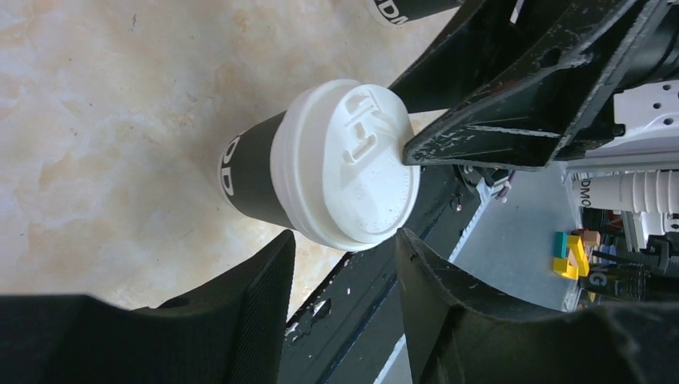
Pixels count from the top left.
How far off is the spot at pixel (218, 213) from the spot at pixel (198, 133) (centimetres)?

~5.6 cm.

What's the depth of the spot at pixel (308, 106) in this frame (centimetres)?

~15.2 cm.

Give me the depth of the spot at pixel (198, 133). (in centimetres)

~23.2 cm.

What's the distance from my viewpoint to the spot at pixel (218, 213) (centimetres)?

~24.1 cm.

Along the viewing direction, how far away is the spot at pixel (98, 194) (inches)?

~7.6 in.

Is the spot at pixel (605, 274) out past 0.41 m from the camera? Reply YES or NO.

YES.

